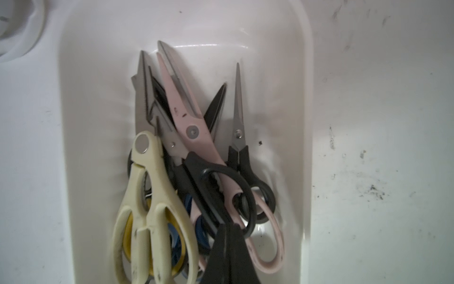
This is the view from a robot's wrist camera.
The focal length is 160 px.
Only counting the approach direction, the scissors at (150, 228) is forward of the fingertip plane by 1.8 cm.
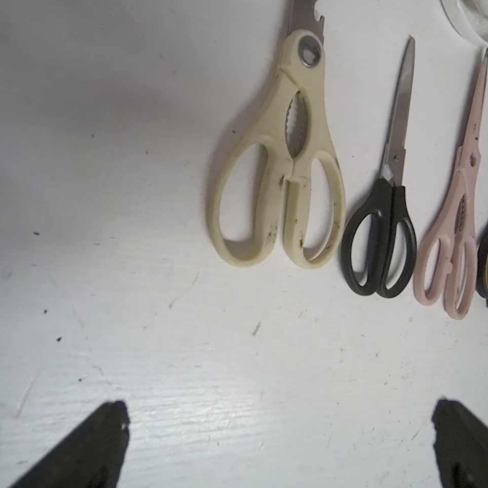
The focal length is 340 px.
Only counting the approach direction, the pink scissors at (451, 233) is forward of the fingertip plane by 17.8 cm.
